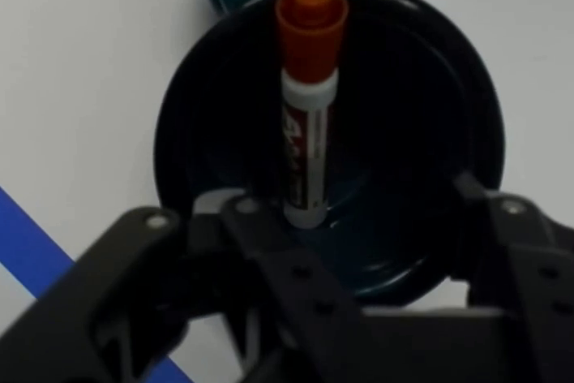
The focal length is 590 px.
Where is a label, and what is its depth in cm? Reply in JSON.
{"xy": [304, 126], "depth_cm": 18.7}
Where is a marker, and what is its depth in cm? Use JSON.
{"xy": [311, 6], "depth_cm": 15.1}
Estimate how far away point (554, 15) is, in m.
0.260
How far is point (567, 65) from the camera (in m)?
0.263
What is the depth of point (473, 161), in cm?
18.0
